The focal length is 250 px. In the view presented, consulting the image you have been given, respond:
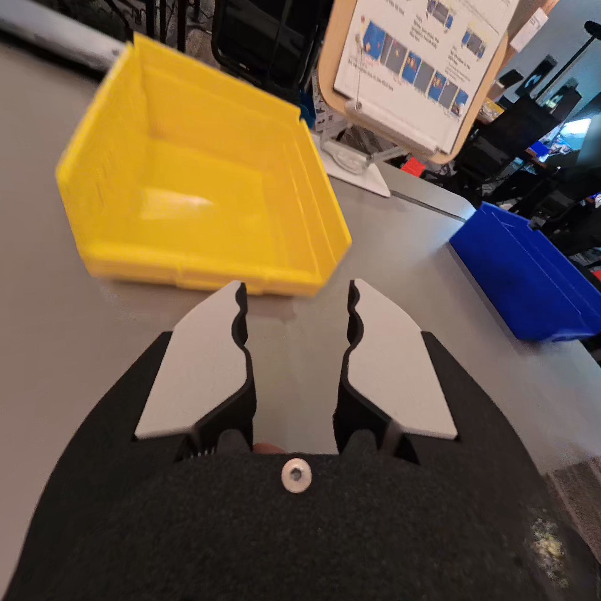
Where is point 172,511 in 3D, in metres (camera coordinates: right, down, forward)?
(-0.022, 0.037, 0.044)

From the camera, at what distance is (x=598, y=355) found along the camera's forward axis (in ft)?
7.834

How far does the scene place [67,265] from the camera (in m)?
0.218

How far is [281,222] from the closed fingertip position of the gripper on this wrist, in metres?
0.252

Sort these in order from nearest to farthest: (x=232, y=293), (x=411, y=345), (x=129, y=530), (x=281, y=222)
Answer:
1. (x=129, y=530)
2. (x=411, y=345)
3. (x=232, y=293)
4. (x=281, y=222)

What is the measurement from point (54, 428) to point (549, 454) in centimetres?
54.2

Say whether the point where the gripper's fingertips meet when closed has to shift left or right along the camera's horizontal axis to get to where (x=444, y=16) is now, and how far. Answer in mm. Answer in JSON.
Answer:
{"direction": "right", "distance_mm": 234}

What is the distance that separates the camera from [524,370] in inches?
16.97

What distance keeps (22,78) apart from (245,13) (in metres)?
1.466

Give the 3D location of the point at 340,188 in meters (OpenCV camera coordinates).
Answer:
(0.084, -0.233, 0.525)

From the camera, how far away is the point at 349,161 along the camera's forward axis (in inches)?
23.60

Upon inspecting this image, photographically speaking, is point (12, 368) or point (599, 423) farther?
point (599, 423)

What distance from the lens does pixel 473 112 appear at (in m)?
0.501

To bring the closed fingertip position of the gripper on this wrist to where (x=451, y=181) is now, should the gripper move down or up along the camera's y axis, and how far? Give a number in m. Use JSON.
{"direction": "up", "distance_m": 1.347}

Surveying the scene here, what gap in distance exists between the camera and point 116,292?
223 mm

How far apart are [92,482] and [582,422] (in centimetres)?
64.9

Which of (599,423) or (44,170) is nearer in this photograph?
(44,170)

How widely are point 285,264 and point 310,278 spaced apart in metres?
0.079

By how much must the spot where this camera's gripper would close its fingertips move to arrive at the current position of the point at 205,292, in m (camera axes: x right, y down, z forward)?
(-0.097, 0.001, 0.117)

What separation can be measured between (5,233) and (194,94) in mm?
272

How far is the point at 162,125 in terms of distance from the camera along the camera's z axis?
35.3 centimetres

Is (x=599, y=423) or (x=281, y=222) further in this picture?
(x=599, y=423)

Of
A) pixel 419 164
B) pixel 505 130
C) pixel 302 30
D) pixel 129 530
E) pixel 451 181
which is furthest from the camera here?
pixel 451 181

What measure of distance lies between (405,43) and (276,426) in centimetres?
59.0

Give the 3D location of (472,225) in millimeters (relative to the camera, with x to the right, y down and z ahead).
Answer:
(380, -165, 556)

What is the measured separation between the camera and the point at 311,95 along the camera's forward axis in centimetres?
205.5

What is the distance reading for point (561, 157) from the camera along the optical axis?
268.4 centimetres
